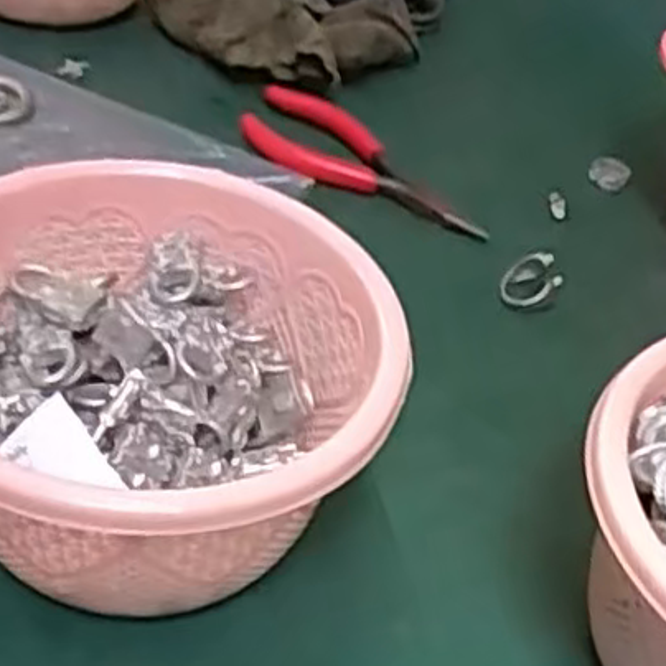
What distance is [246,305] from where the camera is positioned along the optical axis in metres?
0.383

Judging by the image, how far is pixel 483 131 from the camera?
576mm

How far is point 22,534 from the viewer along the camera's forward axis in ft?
0.963

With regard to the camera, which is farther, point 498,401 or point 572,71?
point 572,71

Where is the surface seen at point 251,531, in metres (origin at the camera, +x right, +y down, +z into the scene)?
(-0.023, 0.055, 0.300)

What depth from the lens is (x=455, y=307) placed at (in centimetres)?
47.4

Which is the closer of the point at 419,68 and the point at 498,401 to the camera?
the point at 498,401

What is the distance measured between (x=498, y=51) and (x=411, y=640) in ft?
1.287

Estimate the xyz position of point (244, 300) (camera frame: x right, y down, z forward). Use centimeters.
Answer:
(-3.0, -1.0, 38.2)

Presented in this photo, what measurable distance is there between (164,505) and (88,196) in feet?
0.454

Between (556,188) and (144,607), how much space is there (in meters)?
0.321

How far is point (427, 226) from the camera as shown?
0.522 m

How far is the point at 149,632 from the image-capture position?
333mm

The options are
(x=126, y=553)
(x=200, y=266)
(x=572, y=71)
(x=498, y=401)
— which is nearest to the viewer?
(x=126, y=553)

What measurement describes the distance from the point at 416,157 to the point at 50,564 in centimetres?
32.6

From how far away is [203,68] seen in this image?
1.900 feet

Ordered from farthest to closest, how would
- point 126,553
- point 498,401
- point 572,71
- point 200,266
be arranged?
point 572,71, point 498,401, point 200,266, point 126,553

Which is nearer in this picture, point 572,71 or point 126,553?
point 126,553

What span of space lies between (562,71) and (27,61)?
0.277 meters

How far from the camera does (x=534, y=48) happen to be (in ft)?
2.080

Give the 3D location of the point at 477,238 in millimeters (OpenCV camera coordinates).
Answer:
(66, -42, 515)

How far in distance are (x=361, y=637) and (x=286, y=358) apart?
0.324 ft

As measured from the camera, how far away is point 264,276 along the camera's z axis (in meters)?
0.378
